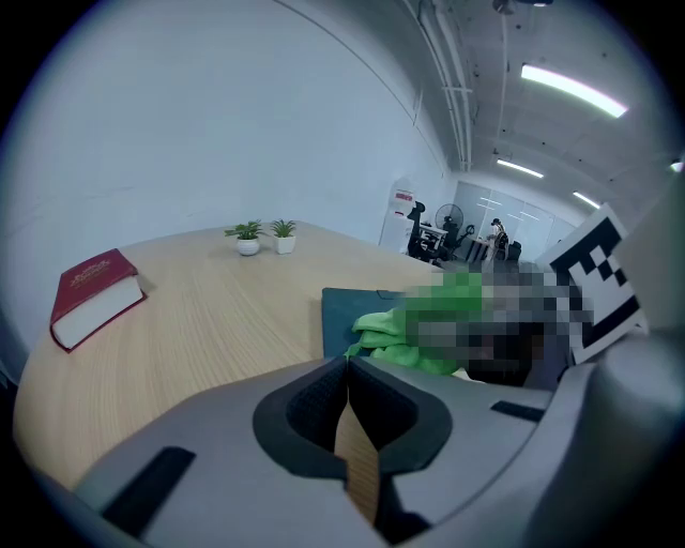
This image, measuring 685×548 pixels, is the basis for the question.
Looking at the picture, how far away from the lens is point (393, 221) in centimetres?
183.4

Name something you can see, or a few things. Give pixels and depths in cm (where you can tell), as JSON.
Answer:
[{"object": "cloth", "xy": [377, 322], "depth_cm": 16.8}, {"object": "red book", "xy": [97, 293]}]

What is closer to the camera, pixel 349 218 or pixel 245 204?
pixel 245 204

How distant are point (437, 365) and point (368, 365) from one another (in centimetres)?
8.4

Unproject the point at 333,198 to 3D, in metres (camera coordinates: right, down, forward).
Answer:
(-0.087, -0.579, 1.159)

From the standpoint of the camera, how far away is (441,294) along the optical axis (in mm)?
131

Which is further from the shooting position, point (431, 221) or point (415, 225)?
point (431, 221)

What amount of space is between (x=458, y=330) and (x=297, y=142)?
3.627 feet

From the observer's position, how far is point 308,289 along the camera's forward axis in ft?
0.945

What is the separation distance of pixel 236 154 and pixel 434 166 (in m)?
3.317

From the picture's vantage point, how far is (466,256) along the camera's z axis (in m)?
3.869

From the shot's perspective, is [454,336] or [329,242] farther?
[329,242]

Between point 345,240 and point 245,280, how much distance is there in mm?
451

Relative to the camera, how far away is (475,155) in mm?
3183

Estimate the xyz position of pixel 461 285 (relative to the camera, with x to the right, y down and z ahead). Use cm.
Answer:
(10.5, 0.9, 12.7)

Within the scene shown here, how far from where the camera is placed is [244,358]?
5.75 inches

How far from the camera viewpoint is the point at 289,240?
0.414 meters

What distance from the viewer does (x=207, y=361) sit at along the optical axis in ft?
0.420
